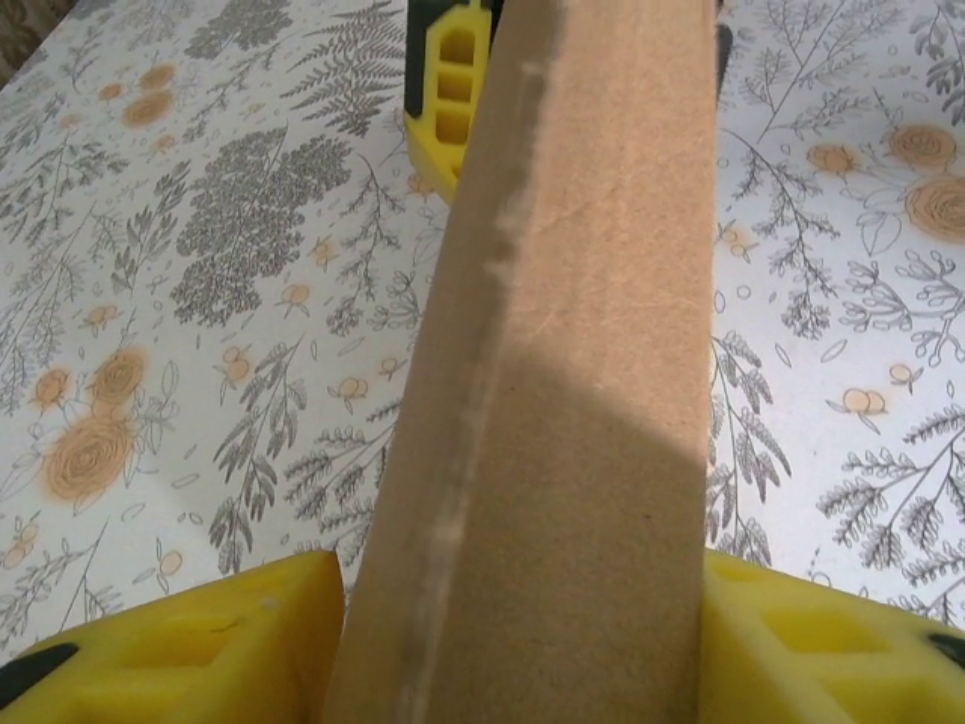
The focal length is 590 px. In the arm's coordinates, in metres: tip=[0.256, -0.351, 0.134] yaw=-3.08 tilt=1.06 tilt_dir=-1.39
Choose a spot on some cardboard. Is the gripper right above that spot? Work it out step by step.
Cardboard: at (581, 347)
Where the gripper would land: (498, 577)
Offset right in the image ≈ 0.018 m
Offset up in the image ≈ 0.023 m
Image right, in the arm's axes = (cos(yaw), sin(yaw)) = (cos(-3.08), sin(-3.08)) = (-0.998, -0.062)
Image up, in the arm's axes = (-sin(yaw), cos(yaw)) = (0.062, -0.998)
Move = offset right × image right + offset up × image up = 0.018 × (-0.998, -0.062) + 0.023 × (0.062, -0.998) = (-0.017, -0.024) m
Target = tip + move = (0.256, -0.351) + (-0.017, -0.024) = (0.239, -0.375) m
Length of the move = √((-0.017)² + (-0.024)²) = 0.029 m
Lined up (within 0.02 m)? 0.029 ≥ 0.02, so no
